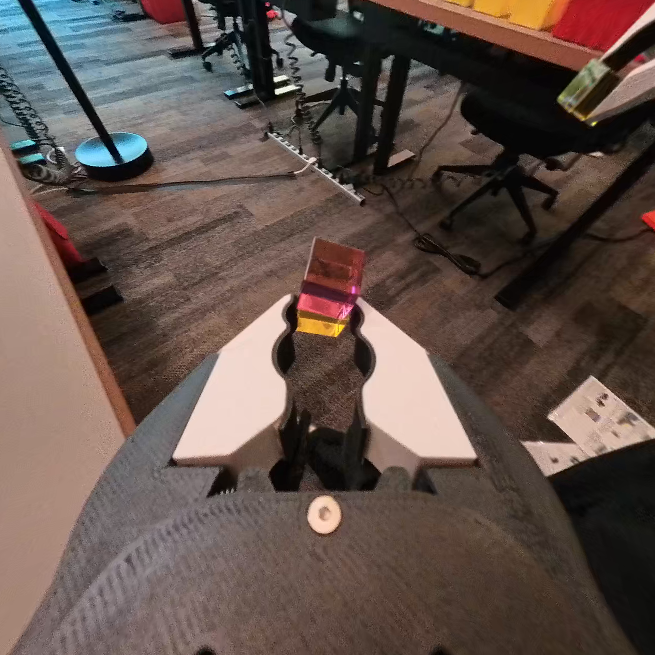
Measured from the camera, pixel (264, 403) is 76 millimeters away.
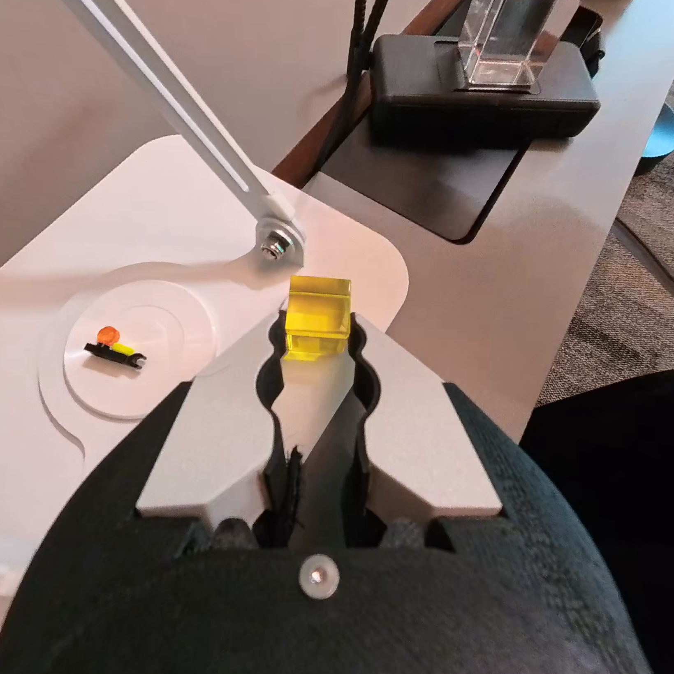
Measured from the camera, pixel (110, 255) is 158 millimeters away.
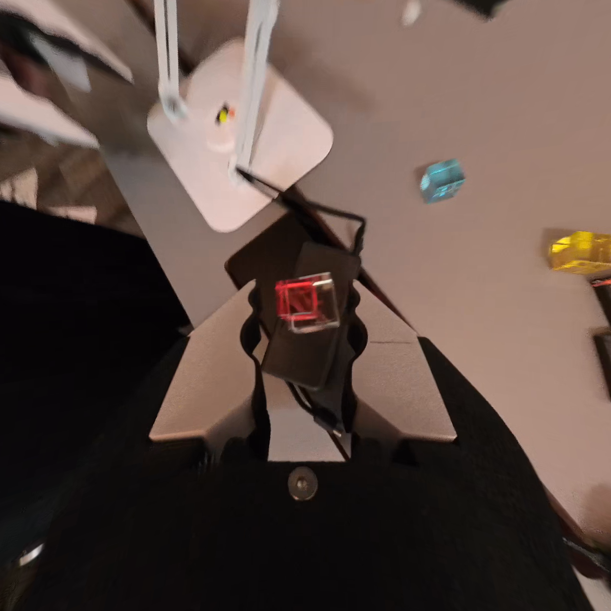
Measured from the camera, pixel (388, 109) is 269 millimeters away.
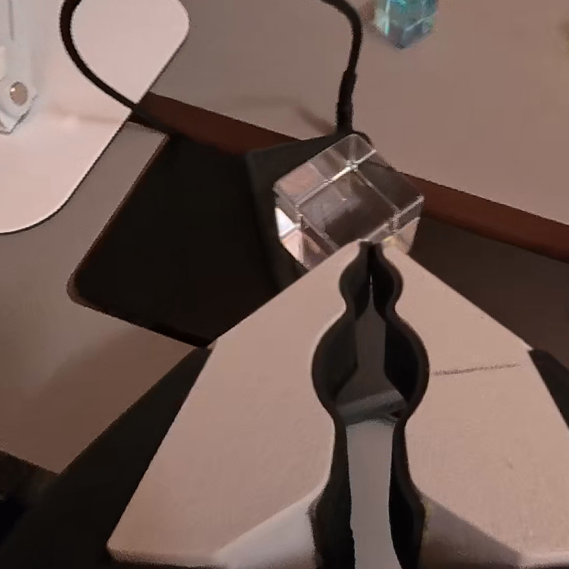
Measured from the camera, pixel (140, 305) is 248 millimeters away.
